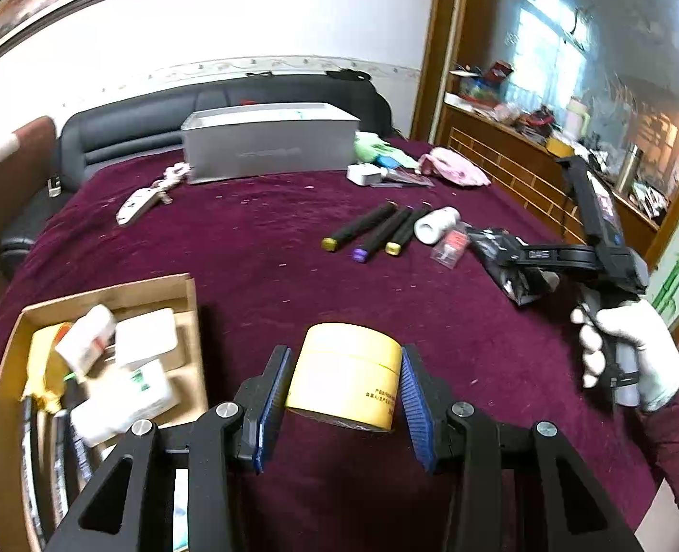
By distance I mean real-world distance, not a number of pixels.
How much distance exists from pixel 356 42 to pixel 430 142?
75.5 cm

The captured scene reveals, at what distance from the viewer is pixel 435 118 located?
1.429 metres

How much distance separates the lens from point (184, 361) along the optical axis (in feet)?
0.642

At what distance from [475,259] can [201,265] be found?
0.324 metres

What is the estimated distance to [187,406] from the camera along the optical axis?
0.565 feet

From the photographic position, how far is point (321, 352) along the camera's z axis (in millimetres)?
98

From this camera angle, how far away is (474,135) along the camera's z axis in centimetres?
111.7

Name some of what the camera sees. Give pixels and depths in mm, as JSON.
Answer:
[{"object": "grey box", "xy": [269, 146], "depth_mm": 424}, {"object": "yellow tape roll", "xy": [345, 377], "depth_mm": 91}, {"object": "open cardboard box", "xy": [192, 300], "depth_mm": 204}]

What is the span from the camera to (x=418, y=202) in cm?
44.3

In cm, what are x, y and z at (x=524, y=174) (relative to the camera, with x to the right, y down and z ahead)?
(69.2, -38.5, 90.3)

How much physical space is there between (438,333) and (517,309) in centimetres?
11.5

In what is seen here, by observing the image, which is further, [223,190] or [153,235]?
[223,190]

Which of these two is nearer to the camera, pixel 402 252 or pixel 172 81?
pixel 402 252

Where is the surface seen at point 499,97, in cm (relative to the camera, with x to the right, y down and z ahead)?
(74.0, -83.6, 103.9)

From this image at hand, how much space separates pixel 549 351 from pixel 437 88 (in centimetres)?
165.9

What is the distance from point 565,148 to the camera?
70.5cm

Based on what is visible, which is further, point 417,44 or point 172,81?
point 417,44

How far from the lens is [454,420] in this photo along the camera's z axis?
0.068 metres
